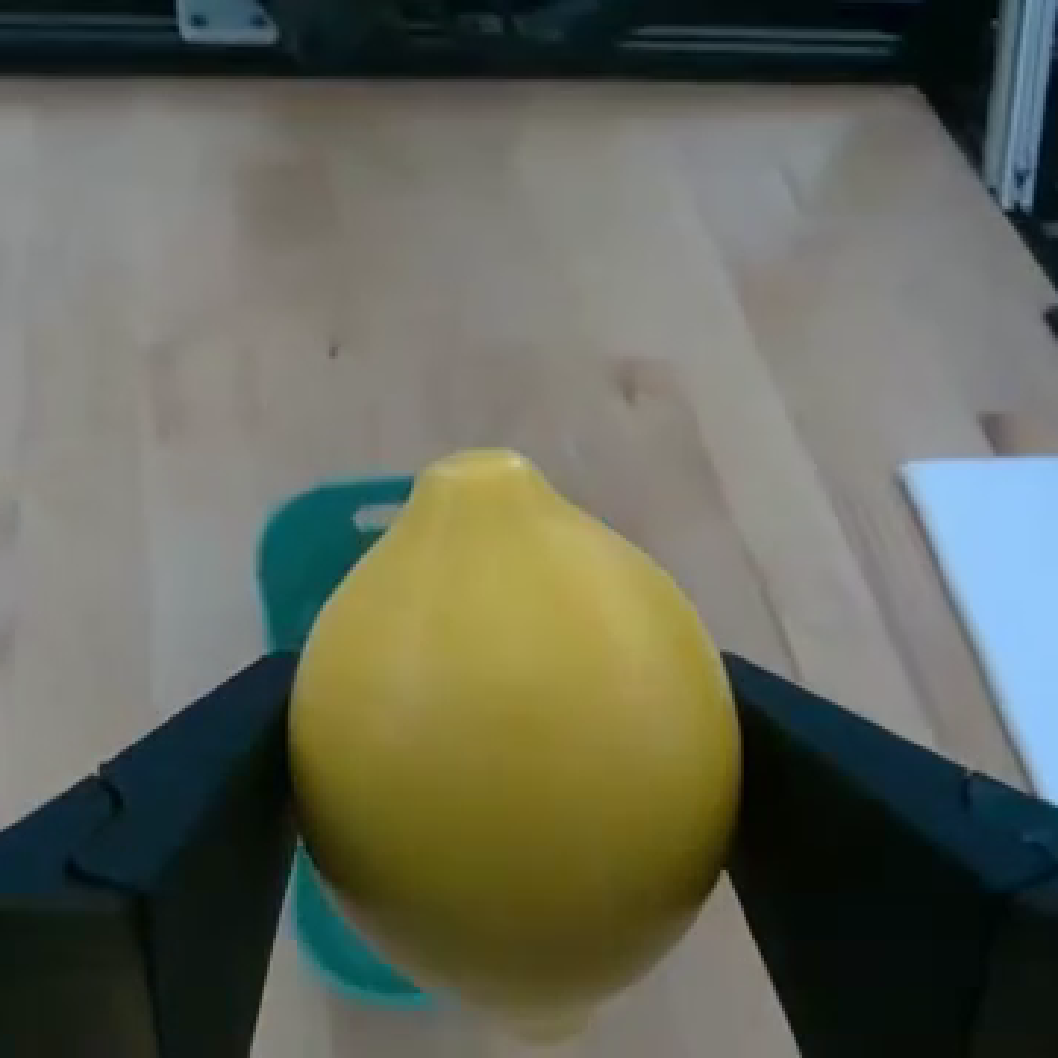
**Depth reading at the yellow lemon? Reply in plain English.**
The yellow lemon has a depth from the camera of 0.082 m.

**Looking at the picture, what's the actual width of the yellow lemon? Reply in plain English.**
In reality, the yellow lemon is 0.044 m wide.

